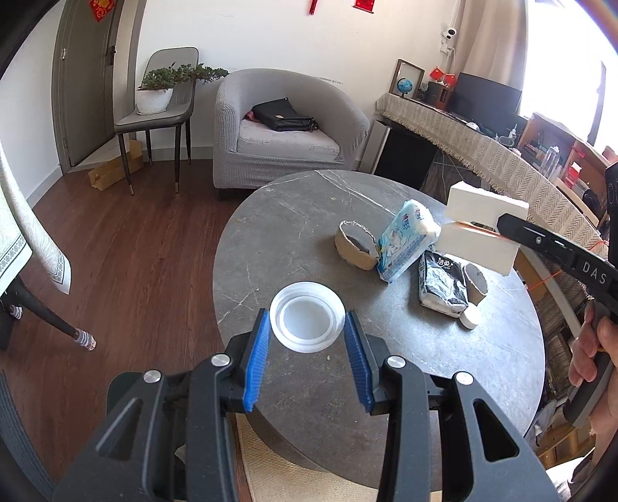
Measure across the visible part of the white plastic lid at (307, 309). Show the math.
Real size ≈ 3.9 cm
Edges: (307, 281), (307, 353)
Apparent size = 353 - 281 = 72 px
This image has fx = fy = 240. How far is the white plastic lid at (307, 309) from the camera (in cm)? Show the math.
Distance = focal length · real size / apparent size = 240 · 3.9 / 72 = 13.0 cm
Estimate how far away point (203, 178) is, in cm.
127.8
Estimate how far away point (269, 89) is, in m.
1.125
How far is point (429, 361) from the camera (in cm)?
17.1
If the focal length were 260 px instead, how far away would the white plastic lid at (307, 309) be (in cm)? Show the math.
Distance = focal length · real size / apparent size = 260 · 3.9 / 72 = 14.1 cm
